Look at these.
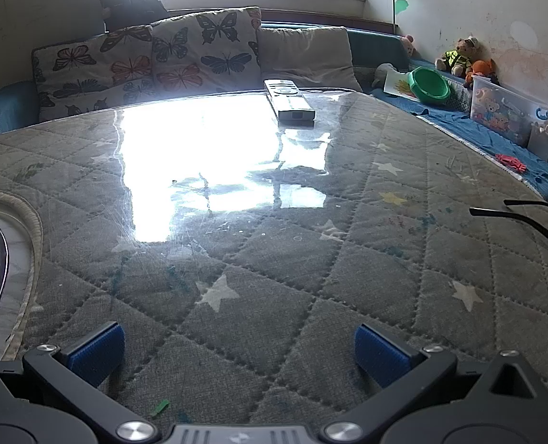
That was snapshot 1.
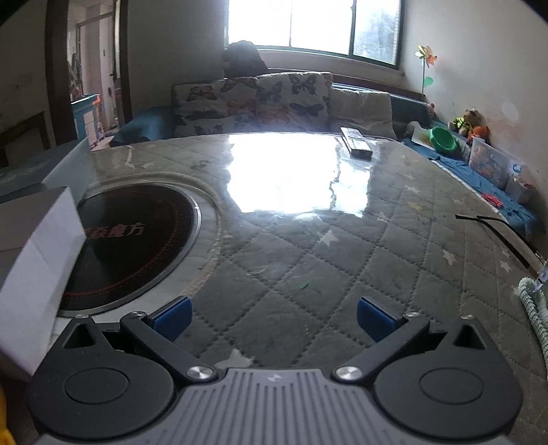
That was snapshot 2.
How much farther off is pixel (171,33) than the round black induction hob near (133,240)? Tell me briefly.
Looks like 43.1 inches.

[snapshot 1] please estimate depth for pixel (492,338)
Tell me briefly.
Maybe 6.2 inches.

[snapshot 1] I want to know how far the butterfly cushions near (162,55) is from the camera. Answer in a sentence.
Its depth is about 59.0 inches.

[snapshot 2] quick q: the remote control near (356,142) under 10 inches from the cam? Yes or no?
no

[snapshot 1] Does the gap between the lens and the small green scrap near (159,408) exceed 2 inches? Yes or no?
yes

